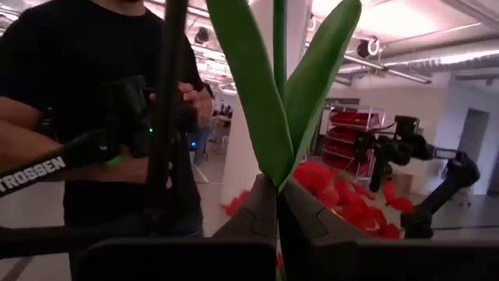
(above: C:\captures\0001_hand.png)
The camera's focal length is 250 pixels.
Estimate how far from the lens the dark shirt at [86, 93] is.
52.6cm.
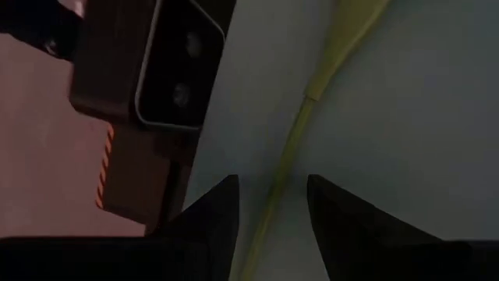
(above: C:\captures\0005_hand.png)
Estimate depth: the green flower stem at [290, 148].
10.6cm.
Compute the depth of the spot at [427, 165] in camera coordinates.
9.6cm.
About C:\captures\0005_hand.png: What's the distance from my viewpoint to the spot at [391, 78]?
9.6cm.
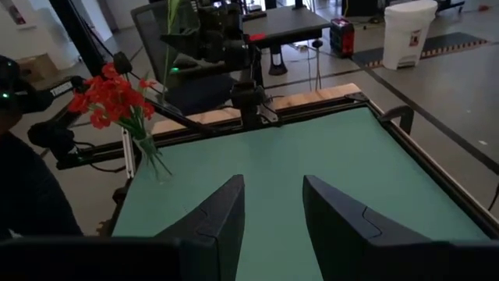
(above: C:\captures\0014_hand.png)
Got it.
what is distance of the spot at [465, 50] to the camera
286.0cm.
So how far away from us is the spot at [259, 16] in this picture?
147.8cm.
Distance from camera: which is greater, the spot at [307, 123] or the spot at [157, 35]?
The spot at [157, 35].
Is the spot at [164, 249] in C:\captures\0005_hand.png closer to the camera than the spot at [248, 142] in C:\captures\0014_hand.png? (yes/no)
Yes.
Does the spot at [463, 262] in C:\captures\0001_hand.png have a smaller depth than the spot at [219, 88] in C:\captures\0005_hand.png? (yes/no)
Yes.
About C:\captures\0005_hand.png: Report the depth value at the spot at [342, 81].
10.1cm.
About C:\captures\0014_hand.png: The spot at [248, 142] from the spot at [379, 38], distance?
370.1cm.
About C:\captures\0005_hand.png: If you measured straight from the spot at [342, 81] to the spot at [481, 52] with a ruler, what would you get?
4.9cm.
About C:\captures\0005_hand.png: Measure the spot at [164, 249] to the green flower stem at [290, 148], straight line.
7.7cm.
